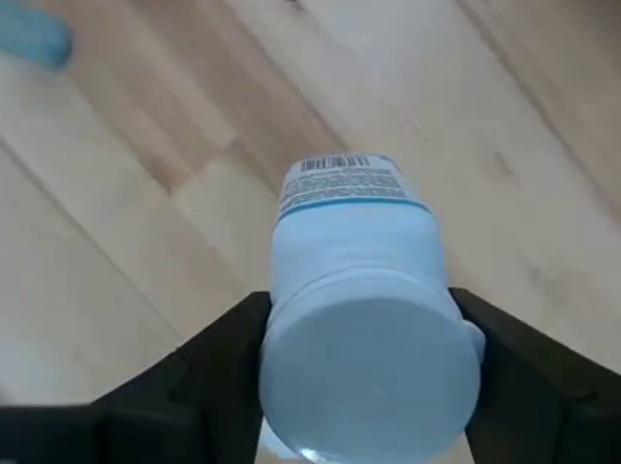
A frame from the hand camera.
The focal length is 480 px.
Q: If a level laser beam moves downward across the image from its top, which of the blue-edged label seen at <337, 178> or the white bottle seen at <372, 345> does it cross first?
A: the blue-edged label
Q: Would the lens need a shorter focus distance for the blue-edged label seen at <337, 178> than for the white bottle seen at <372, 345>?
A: no
